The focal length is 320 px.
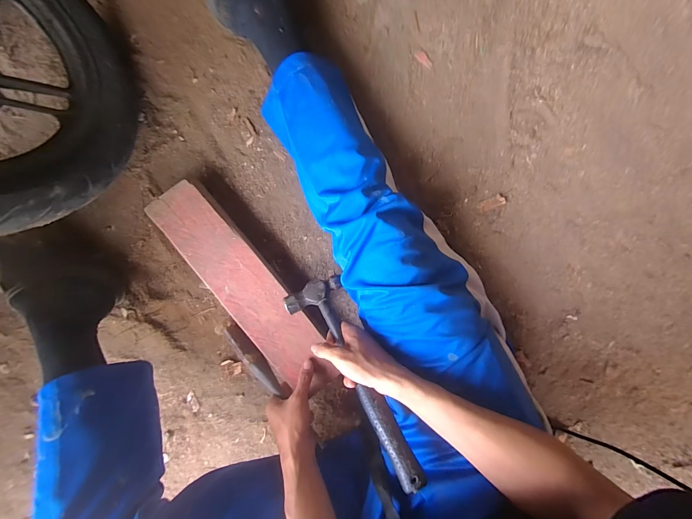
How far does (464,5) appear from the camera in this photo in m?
0.503

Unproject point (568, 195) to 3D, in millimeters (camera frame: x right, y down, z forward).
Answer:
(361, -105, 515)

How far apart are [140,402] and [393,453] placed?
0.396 meters

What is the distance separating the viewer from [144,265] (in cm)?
60.5

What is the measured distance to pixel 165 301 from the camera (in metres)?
0.600

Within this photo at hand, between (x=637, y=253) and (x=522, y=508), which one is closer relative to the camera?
(x=522, y=508)

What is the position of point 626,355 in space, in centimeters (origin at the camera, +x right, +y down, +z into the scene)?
(45.4, 15.5, 51.3)

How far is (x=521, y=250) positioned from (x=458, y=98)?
27.1 centimetres

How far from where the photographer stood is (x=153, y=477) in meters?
0.442

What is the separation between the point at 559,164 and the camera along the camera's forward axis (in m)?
0.516

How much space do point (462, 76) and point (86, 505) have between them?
78.1 centimetres

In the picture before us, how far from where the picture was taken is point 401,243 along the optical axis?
417mm

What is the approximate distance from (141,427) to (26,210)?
34.0 centimetres

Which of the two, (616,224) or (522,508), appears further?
(616,224)

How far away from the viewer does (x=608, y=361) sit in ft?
1.696

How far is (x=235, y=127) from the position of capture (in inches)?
22.05

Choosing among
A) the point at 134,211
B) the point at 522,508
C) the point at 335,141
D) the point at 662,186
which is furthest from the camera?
the point at 134,211

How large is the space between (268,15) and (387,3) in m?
0.202

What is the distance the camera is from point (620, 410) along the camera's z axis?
0.519 m

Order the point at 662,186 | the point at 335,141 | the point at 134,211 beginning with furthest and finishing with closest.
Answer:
the point at 134,211, the point at 662,186, the point at 335,141

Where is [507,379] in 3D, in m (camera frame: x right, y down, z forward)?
(0.223, 0.165, 0.436)

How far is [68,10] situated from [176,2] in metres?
0.159
